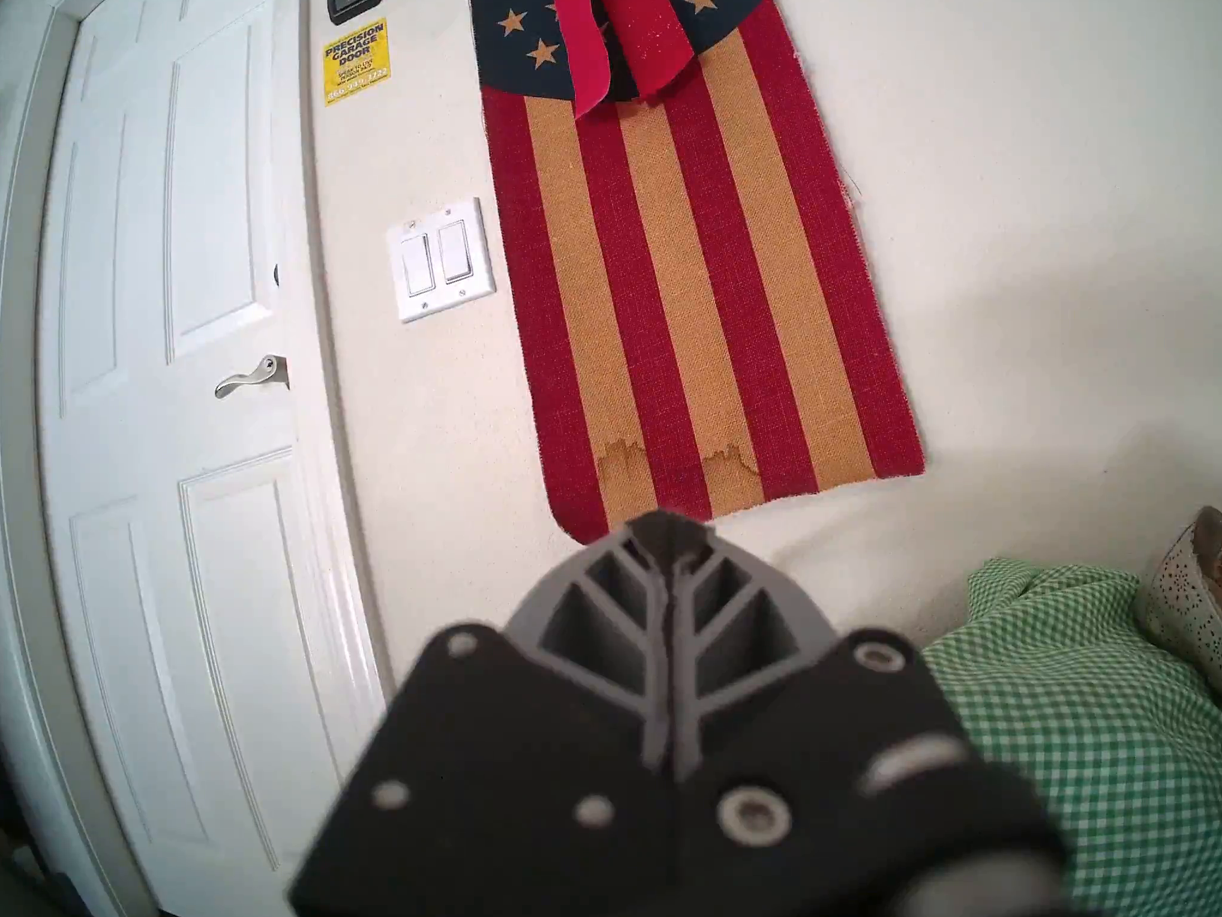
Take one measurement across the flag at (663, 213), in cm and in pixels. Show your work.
Actual size ~ 34.1 cm
Opposite edges: (505, 257), (835, 167)
Size in pixels = sqrt((835 - 505)**2 + (257 - 167)**2) = 342 px
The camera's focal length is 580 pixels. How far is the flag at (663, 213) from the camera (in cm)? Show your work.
Depth = focal length * actual size / size in pixels = 580 * 34.1 / 342 = 57.8 cm
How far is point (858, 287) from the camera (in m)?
0.53
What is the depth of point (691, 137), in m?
0.58
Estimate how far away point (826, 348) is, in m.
0.53
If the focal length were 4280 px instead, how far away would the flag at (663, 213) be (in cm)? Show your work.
Depth = focal length * actual size / size in pixels = 4280 * 34.1 / 342 = 426.7 cm
